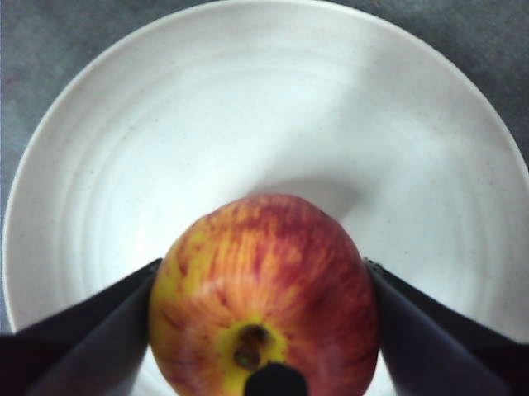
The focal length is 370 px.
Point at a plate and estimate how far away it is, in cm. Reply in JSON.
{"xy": [225, 102], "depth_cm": 14.8}
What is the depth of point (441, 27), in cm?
14.7
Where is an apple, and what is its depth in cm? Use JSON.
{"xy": [263, 284], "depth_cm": 8.8}
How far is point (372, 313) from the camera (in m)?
0.099
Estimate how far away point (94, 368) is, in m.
0.084
